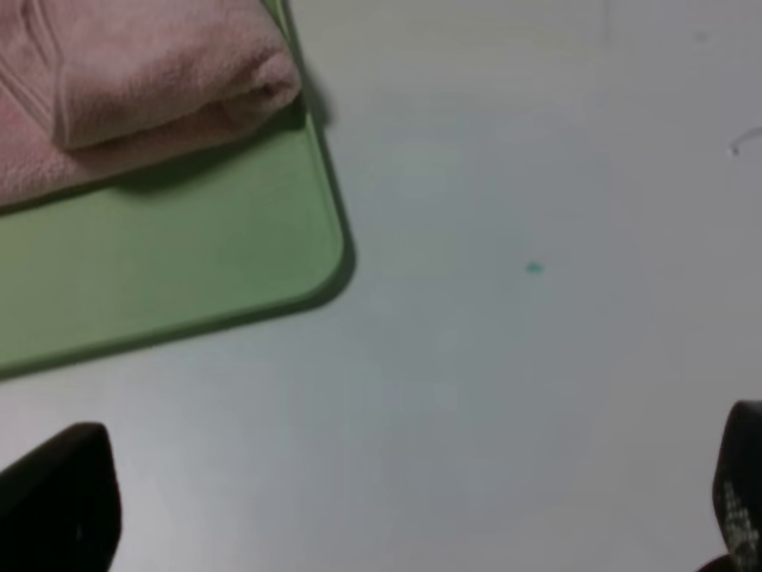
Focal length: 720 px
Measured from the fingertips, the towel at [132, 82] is 303 mm away.
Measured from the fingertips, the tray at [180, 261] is 286 mm away.
